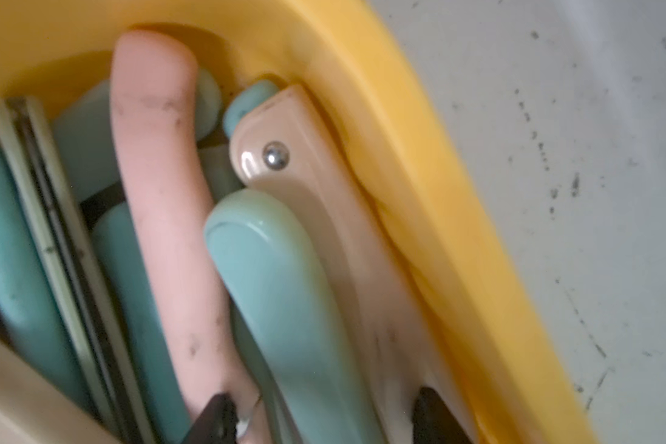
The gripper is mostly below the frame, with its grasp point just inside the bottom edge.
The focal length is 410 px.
- Give the lateral move that would center the gripper on the pink handle at x=153, y=66. [inches]
- 1.3 inches left.
- State the up/down offset of the pink handle at x=153, y=66 from the gripper's pointing line in the end effector's frame. [inches]
- 2.8 inches up.
- How far from the camera would you say the pink handle at x=153, y=66 is, in inches?
- 3.2 inches.
